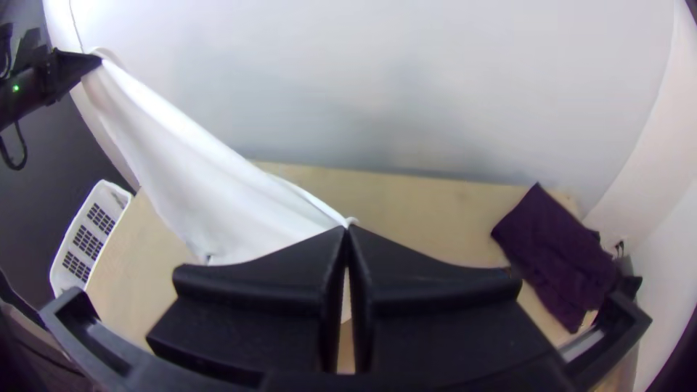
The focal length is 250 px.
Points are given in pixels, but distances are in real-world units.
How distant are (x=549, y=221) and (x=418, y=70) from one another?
37.1 centimetres

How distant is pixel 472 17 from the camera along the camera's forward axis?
0.315 metres

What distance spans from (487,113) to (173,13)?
0.714 m

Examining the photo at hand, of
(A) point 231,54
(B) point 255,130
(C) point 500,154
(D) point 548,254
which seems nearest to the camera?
(D) point 548,254

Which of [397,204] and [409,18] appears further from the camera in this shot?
[397,204]

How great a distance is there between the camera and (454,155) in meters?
0.525

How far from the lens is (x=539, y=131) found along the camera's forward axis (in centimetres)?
42.8

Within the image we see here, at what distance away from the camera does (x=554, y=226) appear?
1.077 feet

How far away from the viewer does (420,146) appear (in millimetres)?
526

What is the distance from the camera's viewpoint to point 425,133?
50.2 centimetres

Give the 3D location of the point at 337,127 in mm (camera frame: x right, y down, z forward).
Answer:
(-24, -84, 533)

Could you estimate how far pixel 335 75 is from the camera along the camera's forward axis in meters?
0.450

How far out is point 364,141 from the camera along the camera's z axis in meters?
0.547

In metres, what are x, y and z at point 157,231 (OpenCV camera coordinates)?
(-0.472, 0.159, 0.464)

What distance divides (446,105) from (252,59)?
39.8 cm

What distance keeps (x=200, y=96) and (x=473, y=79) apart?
0.621 metres

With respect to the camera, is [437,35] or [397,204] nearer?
[437,35]

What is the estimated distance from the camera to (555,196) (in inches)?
16.25

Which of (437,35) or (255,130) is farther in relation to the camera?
(255,130)

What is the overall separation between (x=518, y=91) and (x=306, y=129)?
1.507ft

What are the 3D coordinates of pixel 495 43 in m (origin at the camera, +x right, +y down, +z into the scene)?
(0.250, -0.211, 0.334)

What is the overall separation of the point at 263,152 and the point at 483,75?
549 millimetres

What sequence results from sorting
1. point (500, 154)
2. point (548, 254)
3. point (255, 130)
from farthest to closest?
point (255, 130), point (500, 154), point (548, 254)
